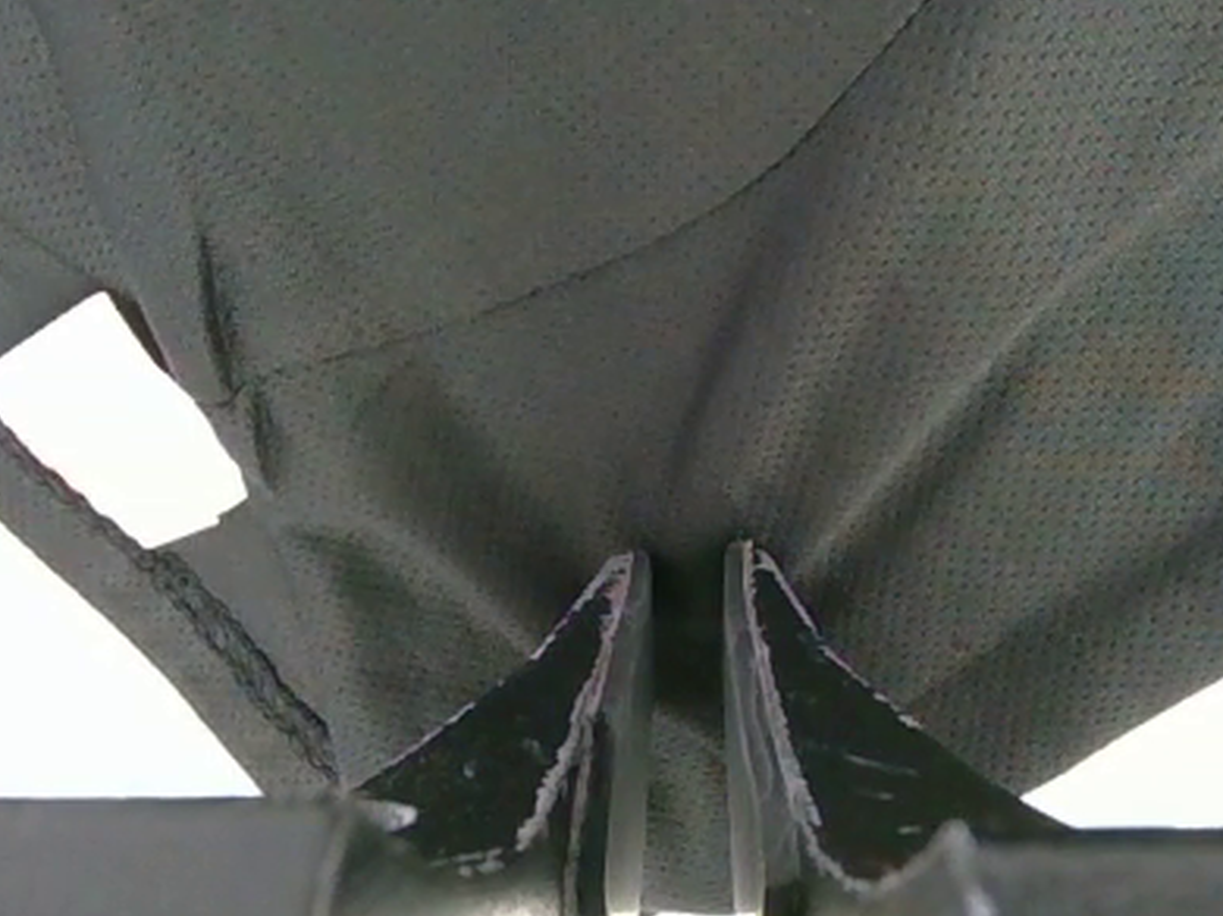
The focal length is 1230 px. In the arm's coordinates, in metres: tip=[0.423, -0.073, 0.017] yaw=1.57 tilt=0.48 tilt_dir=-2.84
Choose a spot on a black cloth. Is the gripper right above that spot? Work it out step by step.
Black cloth: pixel (1039, 149)
Spot straight below the gripper: (689, 567)
Offset right in the image: about 0.036 m
Offset up in the image: about 0.054 m
Image right, in the arm's axes = (cos(yaw), sin(yaw)) = (cos(1.57), sin(1.57)) = (0.001, 1.000)
Image up, in the arm's axes = (-sin(yaw), cos(yaw)) = (-1.000, 0.001)
Move = offset right * image right + offset up * image up = 0.036 * (0.001, 1.000) + 0.054 * (-1.000, 0.001) = (-0.054, 0.036) m
New position = tip + move = (0.423, -0.073) + (-0.054, 0.036) = (0.369, -0.037) m
Length of the move = sqrt((-0.054)^2 + 0.036^2) = 0.065 m
Lined up (within 0.02 m)? 0.065 >= 0.02, so no
